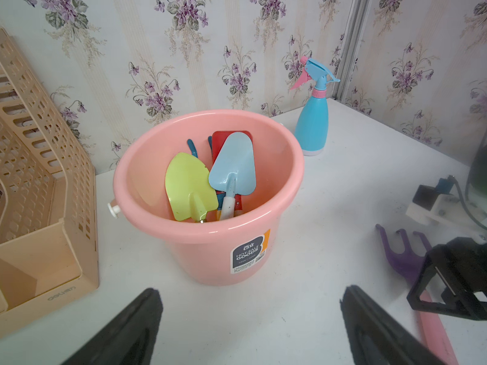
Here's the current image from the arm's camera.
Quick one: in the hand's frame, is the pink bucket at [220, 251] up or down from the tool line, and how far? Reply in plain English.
The up/down offset of the pink bucket at [220, 251] from the tool axis, in the gripper frame, is 7.5 cm down.
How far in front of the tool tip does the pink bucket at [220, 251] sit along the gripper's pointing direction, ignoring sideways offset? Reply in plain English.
The gripper's remaining advance to be level with the pink bucket at [220, 251] is 10.1 cm.
